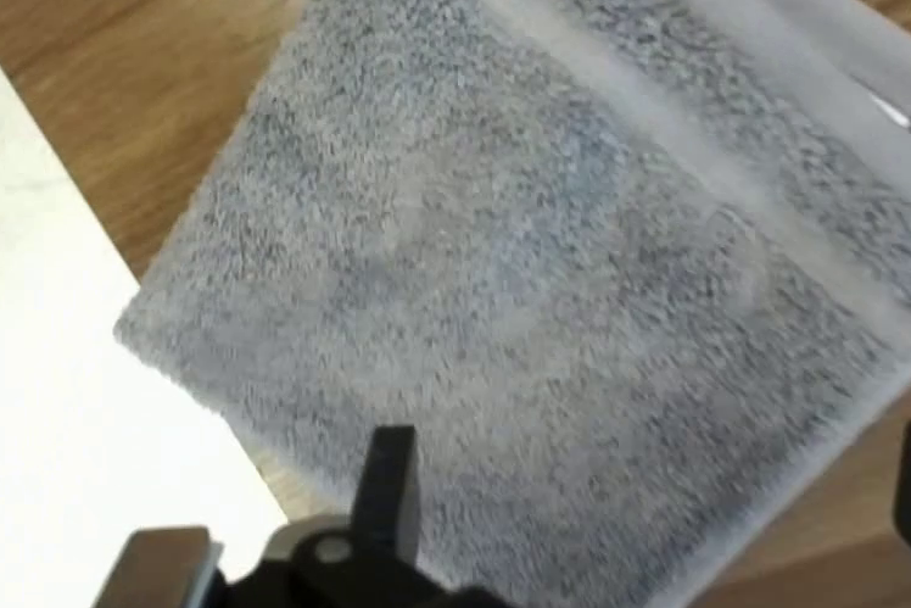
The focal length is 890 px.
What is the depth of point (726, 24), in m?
0.222
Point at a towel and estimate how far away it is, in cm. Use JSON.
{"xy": [574, 234], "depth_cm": 24.4}
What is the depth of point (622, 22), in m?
0.227
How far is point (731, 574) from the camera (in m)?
0.275
